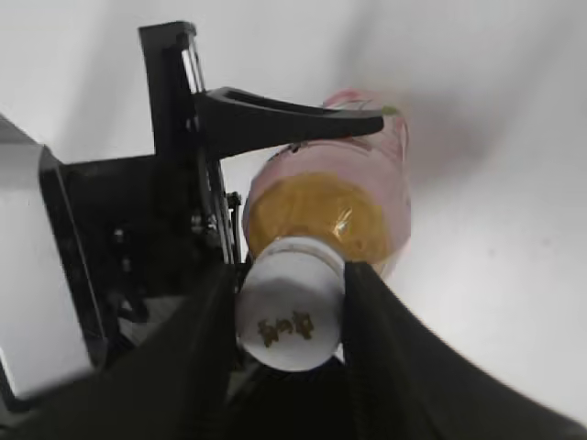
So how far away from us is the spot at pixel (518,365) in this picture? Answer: 12in
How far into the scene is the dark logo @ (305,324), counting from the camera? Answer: 4in
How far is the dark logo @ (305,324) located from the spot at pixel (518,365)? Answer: 10in
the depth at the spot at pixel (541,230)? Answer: 11in
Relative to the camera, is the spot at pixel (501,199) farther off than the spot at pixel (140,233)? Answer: Yes
